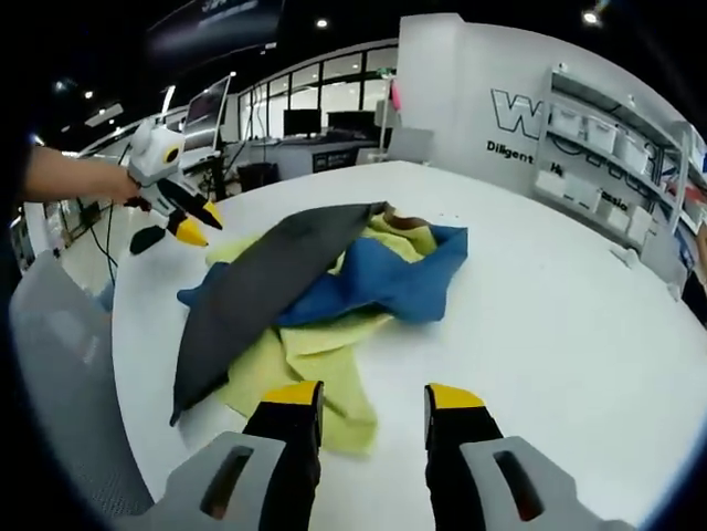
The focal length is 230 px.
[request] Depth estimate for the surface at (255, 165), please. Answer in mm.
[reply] 2264 mm
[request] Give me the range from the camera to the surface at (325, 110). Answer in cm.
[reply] 349.9 cm
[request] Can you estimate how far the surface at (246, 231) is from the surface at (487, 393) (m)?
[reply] 0.408 m
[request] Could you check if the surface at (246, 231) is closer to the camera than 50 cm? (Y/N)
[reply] Y
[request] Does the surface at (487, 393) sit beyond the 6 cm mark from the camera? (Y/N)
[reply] Y
